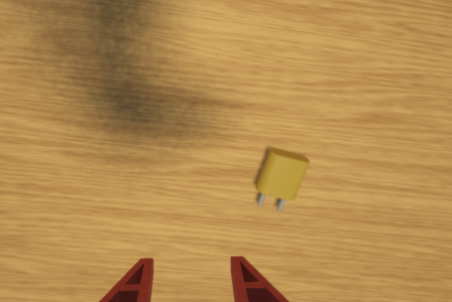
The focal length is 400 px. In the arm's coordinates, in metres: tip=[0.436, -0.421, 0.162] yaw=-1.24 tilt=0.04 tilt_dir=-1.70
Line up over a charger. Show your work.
Charger: pixel (282, 176)
Going straight down, the gripper lands at: (180, 92)
Error right in the picture: about 0.083 m
Error up in the picture: about -0.071 m
Picture right, in the arm's axes = (cos(yaw), sin(yaw)) = (cos(-1.24), sin(-1.24)) = (0.325, -0.946)
Picture up, in the arm's axes = (-sin(yaw), cos(yaw)) = (0.946, 0.325)
Move = error right * picture right + error up * picture up = 0.083 * (0.325, -0.946) + (-0.071) * (0.946, 0.325) = (-0.040, -0.102) m
New position = tip + move = (0.436, -0.421) + (-0.040, -0.102) = (0.396, -0.523) m
Length of the move = sqrt((-0.040)^2 + (-0.102)^2) = 0.110 m
Lined up before moving (within 0.02 m)? 0.110 >= 0.02, so no
